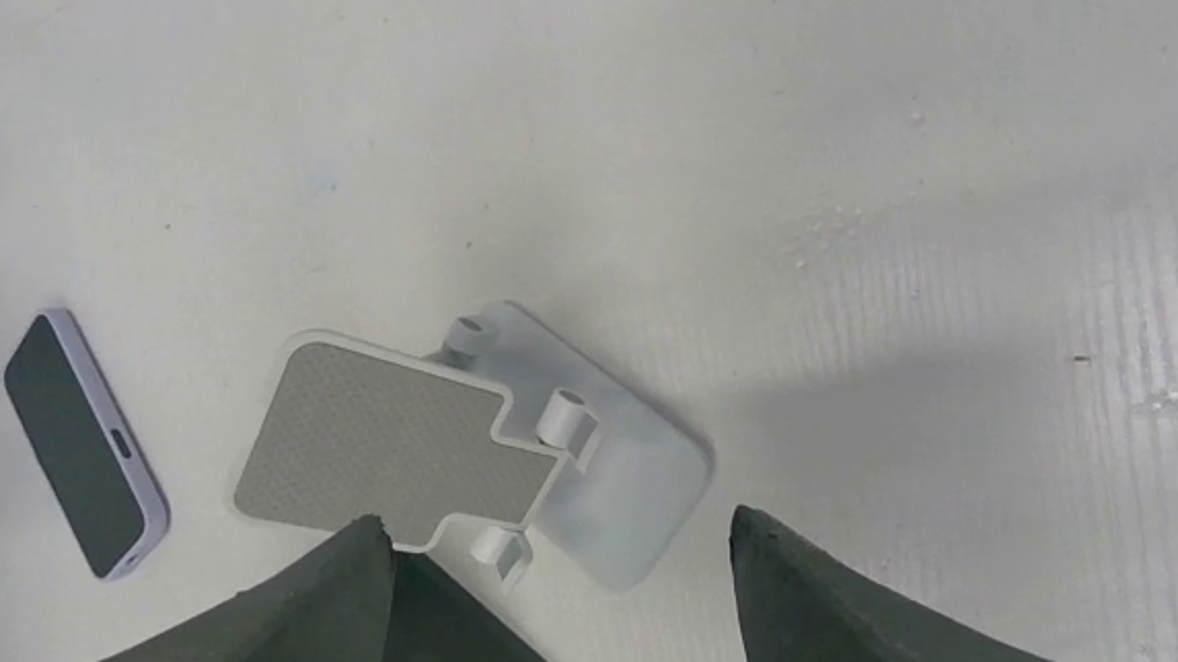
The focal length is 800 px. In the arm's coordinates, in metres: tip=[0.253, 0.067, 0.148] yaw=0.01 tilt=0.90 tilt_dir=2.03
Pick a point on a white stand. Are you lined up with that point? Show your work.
White stand: pixel (628, 492)
Going straight down, the gripper lands at: (765, 444)
Gap right in the picture ≈ -0.049 m
Gap up in the picture ≈ -0.020 m
Picture right, in the arm's axes = (cos(yaw), sin(yaw)) = (cos(0.01), sin(0.01)) = (1.000, 0.010)
Picture up, in the arm's axes = (-sin(yaw), cos(yaw)) = (-0.010, 1.000)
Move = gap right · picture right + gap up · picture up = -0.049 · (1.000, 0.010) + (-0.020) · (-0.010, 1.000) = (-0.049, -0.020) m
New position = tip + move = (0.253, 0.067) + (-0.049, -0.020) = (0.204, 0.047) m
Length of the move = √((-0.049)² + (-0.020)²) = 0.053 m
Lined up (within 0.02 m)? 0.053 ≥ 0.02, so no
